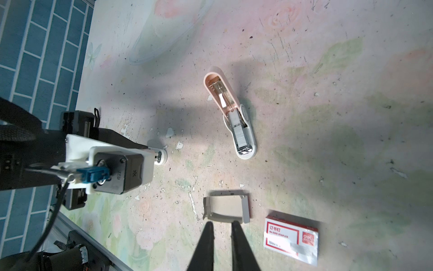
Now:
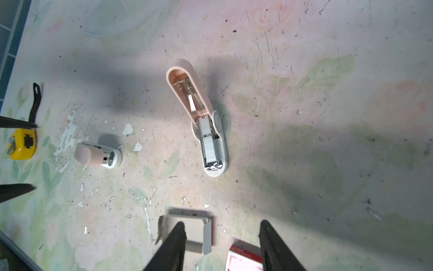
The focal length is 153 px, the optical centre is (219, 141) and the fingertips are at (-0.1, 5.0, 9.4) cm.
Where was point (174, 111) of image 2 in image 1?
[206, 112]
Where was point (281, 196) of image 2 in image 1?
[307, 168]
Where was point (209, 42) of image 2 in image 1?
[230, 50]
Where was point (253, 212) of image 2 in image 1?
[284, 186]
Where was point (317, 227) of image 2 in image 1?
[344, 191]
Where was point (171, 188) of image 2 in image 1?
[210, 174]
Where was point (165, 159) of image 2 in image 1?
[203, 152]
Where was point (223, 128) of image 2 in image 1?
[249, 118]
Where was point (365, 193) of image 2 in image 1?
[388, 154]
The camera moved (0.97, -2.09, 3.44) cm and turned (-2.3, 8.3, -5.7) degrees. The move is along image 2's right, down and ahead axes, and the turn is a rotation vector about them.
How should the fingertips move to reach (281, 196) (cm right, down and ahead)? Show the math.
Match in image 1: (307, 168)
Lens distortion: small
Without the rotation = (307, 168) rotated by (2.3, -8.3, 5.7) degrees = (277, 167)
Parallax in y = 167 - 196 = -29 px
Pixels from centre = 167 - 141 = 26 px
Depth = (focal length * move down - pixels from centre * move ahead) / parallax = (153 * (-2.09) - 26 * 3.44) / (-29) = (-319.77 - 89.44) / (-29) = -409.21 / (-29) = 14.1 cm
Right of the camera ≈ 5.6 cm
Down from the camera ≈ 4.7 cm
Offset = (right, down, depth) - fingertips = (5.6, 4.7, 14.1) - (-0.1, 5.0, 9.4) = (5.7, -0.3, 4.7) cm
Would closing now pinch that exact spot? no
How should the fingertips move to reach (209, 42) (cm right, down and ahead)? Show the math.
Match in image 1: (230, 50)
Lens distortion: small
Without the rotation = (230, 50) rotated by (2.3, -8.3, 5.7) degrees = (217, 42)
Parallax in x = 217 - 209 = 8 px, too small to triangulate
Estimated depth ≈ 20.1 cm
Right of the camera ≈ -1.4 cm
Down from the camera ≈ -12.2 cm
Offset = (right, down, depth) - fingertips = (-1.4, -12.2, 20.1) - (-0.1, 5.0, 9.4) = (-1.3, -17.2, 10.7) cm
Would closing now pinch that exact spot? no
